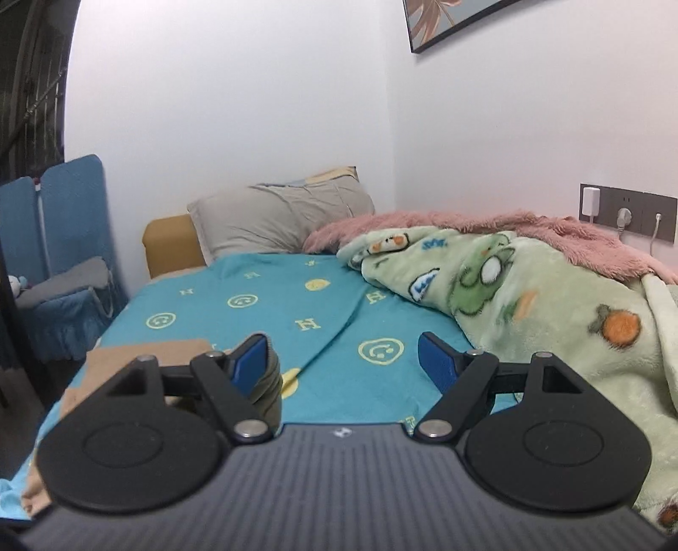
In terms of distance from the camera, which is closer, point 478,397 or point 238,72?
point 478,397

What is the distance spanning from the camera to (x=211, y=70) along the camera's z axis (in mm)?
1089

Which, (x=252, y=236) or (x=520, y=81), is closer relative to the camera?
(x=520, y=81)

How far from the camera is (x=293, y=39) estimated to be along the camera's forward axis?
115.6 cm

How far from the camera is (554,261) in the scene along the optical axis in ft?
1.240

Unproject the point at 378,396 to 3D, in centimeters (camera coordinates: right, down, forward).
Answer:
(4.6, 18.0, 39.1)

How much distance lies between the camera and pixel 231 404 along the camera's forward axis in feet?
0.212

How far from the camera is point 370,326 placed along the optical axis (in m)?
0.590

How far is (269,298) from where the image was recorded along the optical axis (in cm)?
72.8

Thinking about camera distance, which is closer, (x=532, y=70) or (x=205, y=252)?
(x=532, y=70)

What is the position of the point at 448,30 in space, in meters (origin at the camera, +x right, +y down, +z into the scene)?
(0.353, -0.776, 0.808)

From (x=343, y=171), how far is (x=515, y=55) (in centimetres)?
84.3

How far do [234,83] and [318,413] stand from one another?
1.302 meters

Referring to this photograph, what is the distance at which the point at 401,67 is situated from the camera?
45.93 inches

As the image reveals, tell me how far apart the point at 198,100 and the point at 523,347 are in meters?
1.382

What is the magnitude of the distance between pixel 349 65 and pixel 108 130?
3.721 feet

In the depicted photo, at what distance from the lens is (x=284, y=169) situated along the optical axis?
1.286 meters

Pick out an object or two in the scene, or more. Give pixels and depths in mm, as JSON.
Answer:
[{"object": "teal bed", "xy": [339, 296], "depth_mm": 723}]
